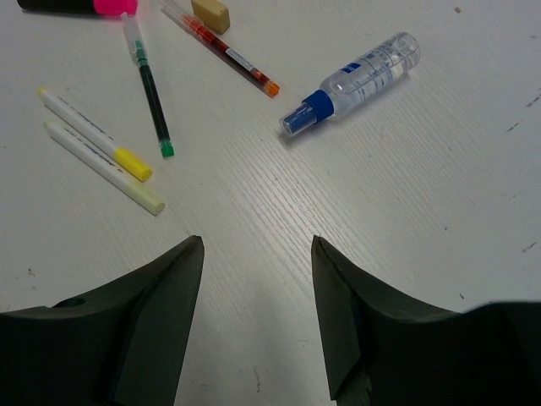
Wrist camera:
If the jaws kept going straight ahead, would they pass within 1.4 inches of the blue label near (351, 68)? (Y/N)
N.
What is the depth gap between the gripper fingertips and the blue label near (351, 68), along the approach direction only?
0.169 metres.
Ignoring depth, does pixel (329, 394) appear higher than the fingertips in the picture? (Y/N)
N.
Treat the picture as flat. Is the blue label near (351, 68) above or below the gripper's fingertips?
Above.
